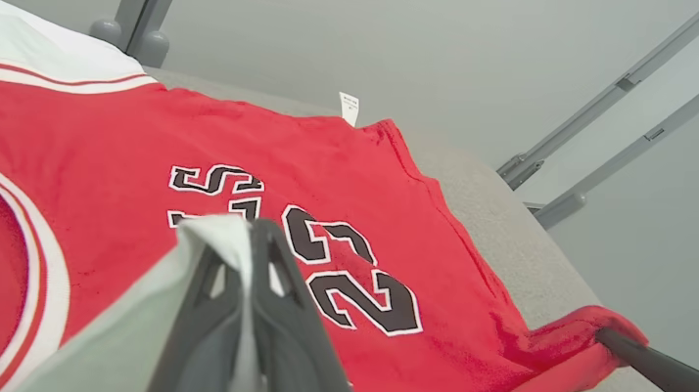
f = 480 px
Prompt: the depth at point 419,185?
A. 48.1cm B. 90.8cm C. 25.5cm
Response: A. 48.1cm

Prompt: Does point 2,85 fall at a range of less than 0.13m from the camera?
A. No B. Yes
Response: A. No

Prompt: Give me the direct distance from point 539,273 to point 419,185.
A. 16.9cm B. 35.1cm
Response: A. 16.9cm

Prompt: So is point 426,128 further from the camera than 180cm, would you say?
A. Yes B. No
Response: B. No

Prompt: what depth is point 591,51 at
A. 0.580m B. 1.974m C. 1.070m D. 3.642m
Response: C. 1.070m

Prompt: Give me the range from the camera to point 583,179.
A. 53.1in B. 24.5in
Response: A. 53.1in

